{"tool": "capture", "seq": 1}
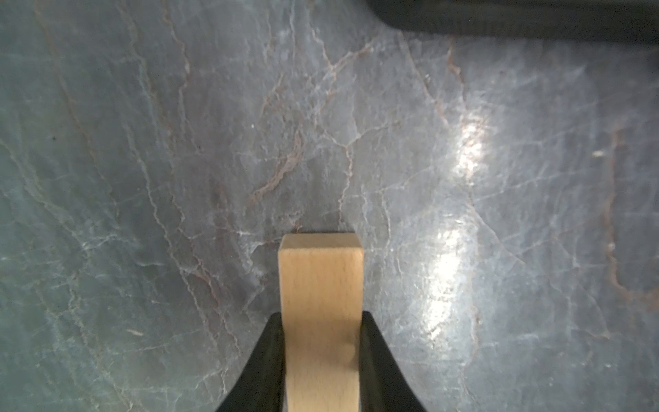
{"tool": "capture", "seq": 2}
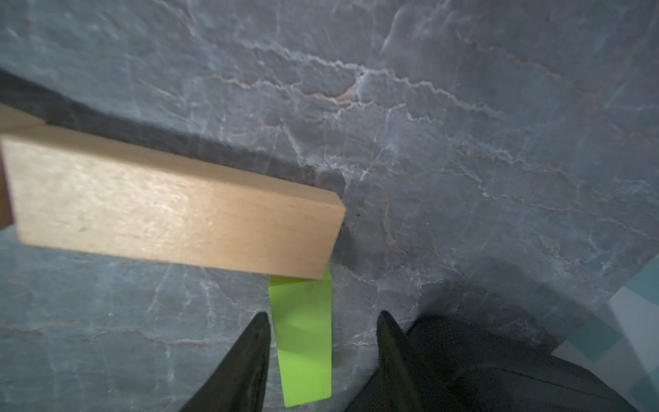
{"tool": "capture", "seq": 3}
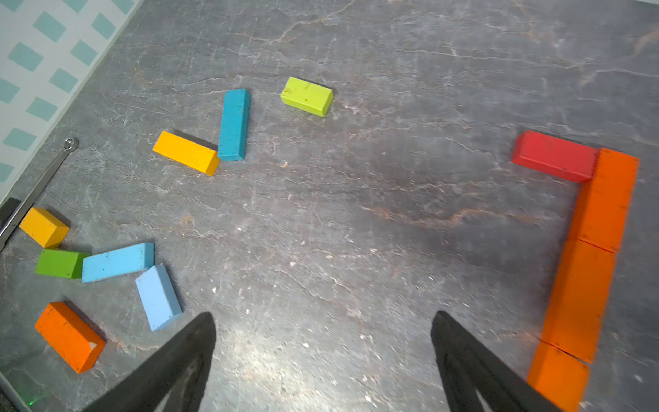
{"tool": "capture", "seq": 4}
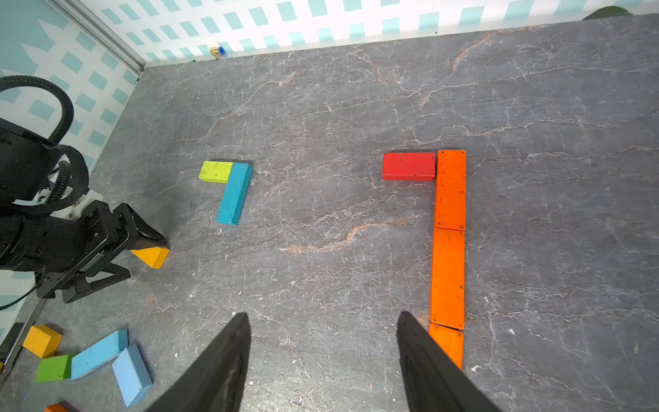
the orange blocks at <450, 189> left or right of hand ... Right.
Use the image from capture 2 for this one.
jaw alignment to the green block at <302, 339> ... 1.0 centimetres to the left, 0.9 centimetres down.
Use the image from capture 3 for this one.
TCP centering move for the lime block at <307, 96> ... 2.3 centimetres to the left, 6.7 centimetres up.
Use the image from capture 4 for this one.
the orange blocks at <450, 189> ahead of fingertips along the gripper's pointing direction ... 17.5 centimetres.
